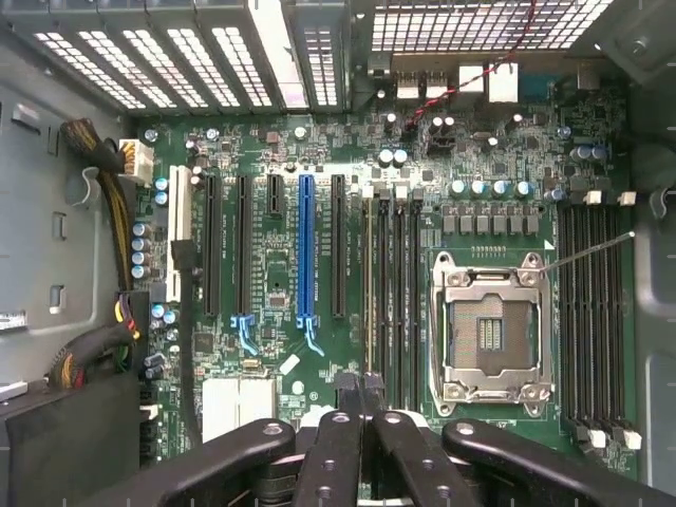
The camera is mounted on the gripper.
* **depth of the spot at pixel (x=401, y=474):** 8.3 centimeters.
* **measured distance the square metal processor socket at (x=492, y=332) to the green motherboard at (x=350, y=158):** 14.4 centimeters.
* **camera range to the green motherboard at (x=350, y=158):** 27.2 centimeters.
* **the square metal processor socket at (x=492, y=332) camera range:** 26.2 centimeters.
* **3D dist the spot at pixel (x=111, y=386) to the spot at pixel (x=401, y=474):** 19.2 centimeters.
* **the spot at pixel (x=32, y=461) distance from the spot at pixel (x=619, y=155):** 35.3 centimeters.
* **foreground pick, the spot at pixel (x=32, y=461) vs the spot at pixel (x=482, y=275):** The spot at pixel (x=32, y=461).
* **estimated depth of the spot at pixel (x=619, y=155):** 26.6 centimeters.
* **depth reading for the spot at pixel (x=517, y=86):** 24.1 centimeters.
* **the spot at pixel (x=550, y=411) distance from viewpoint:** 26.0 centimeters.
